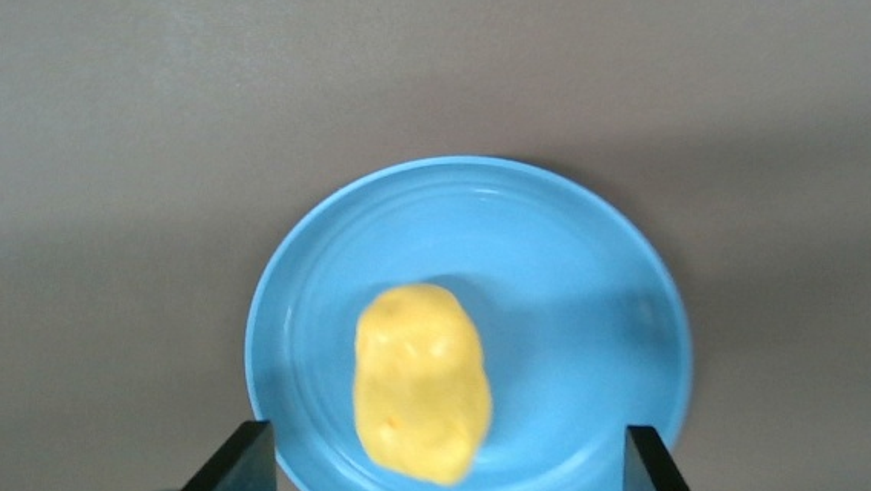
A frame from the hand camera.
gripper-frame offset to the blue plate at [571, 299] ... 1.9 inches to the right / 0.4 inches up / 4.4 inches forward
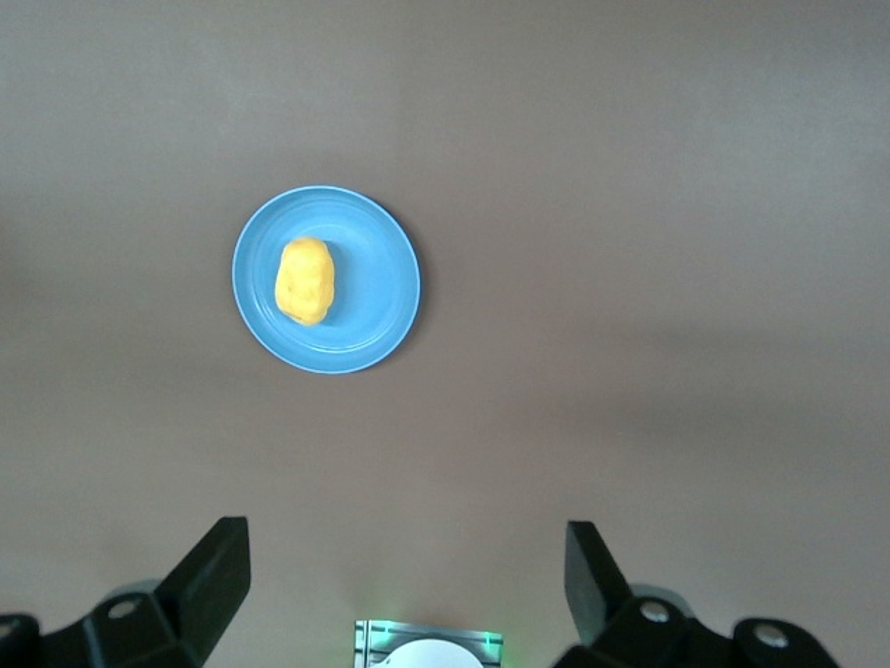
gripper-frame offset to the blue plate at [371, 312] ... 2.7 inches to the left / 1.4 inches up / 16.9 inches forward
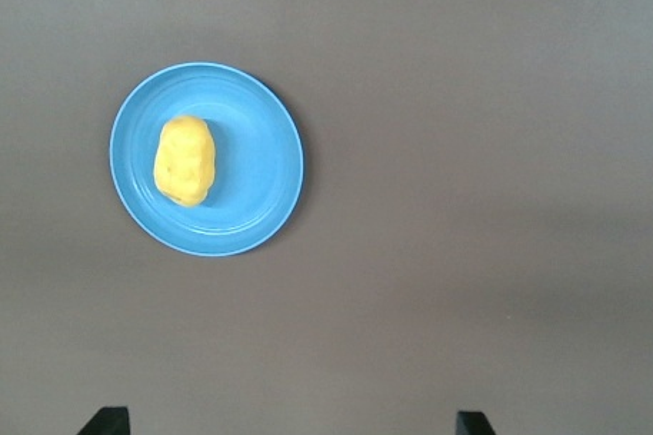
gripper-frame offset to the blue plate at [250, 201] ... 2.9 inches to the left / 1.2 inches up / 16.9 inches forward
